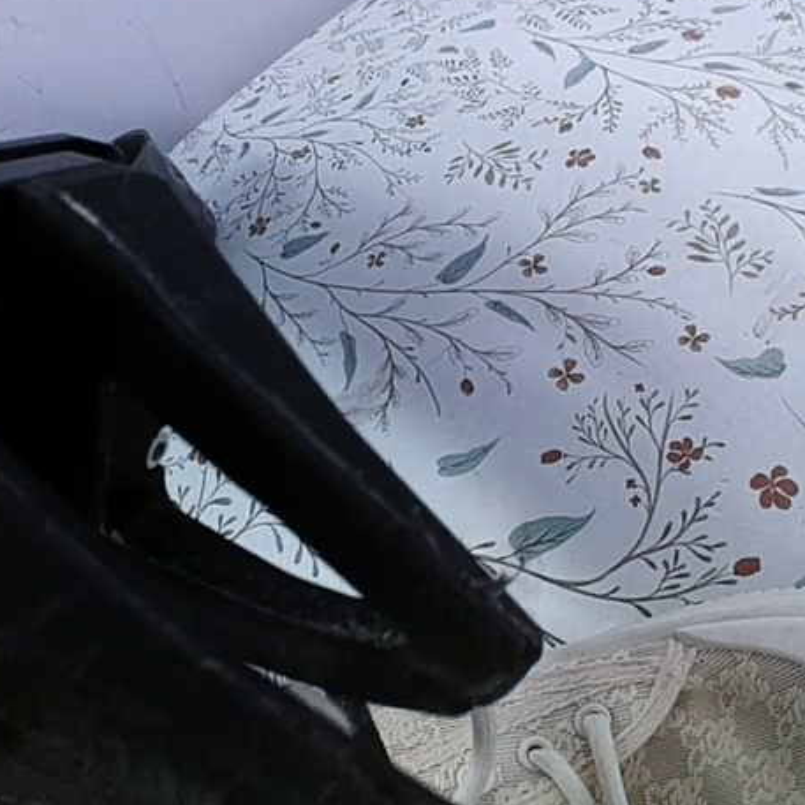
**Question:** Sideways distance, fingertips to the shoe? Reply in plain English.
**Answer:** The horizontal offset in the image from the tool tip to the shoe is 0.10 m to the right.

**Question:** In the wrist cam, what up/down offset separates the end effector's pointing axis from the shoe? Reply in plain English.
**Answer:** Aligning the fingers with the shoe, as seen in the wrist camera, takes a vertical move of 0.03 m down.

